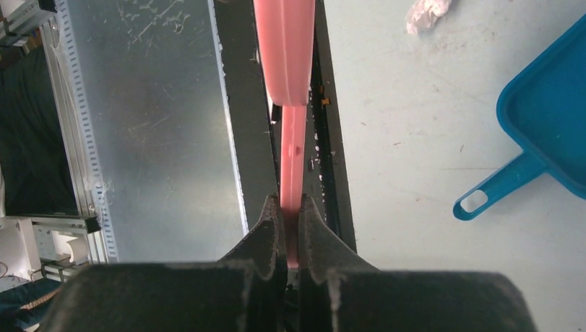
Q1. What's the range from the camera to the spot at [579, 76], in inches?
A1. 9.0

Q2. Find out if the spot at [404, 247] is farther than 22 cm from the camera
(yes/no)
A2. Yes

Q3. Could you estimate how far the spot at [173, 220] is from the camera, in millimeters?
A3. 502

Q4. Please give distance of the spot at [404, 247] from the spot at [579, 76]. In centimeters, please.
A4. 20.3

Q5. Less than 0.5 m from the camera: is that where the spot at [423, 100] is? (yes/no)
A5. Yes

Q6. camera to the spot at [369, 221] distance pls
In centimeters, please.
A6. 33.6

